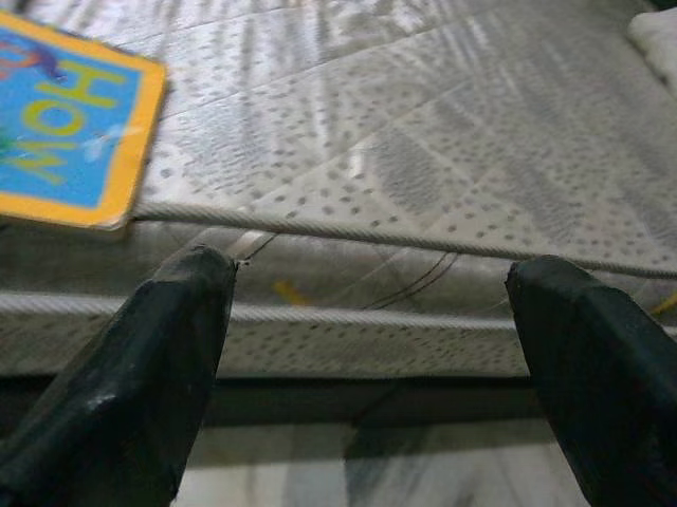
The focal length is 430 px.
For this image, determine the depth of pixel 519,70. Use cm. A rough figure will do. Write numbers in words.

sixty-one centimetres

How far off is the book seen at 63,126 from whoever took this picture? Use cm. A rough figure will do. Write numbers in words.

twenty-seven centimetres

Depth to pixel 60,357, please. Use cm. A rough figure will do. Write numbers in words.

thirty-five centimetres

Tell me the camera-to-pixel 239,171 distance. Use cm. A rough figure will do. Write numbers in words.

thirty-two centimetres

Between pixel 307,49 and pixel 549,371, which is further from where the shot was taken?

pixel 307,49

